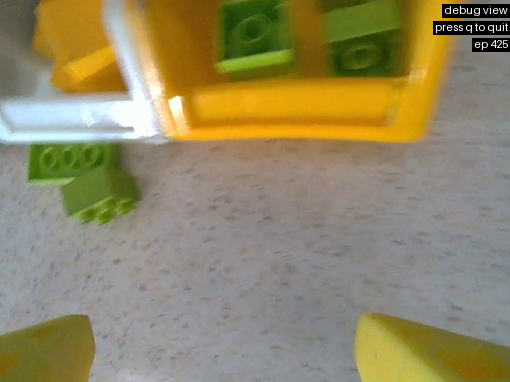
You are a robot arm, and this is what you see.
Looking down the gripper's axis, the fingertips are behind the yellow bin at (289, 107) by 0.092 metres.
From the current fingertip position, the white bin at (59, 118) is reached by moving 0.090 metres left, 0.024 metres up and 0.132 metres forward.
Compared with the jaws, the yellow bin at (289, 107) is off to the right.
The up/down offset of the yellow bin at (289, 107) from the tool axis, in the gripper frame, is 0.038 metres up.
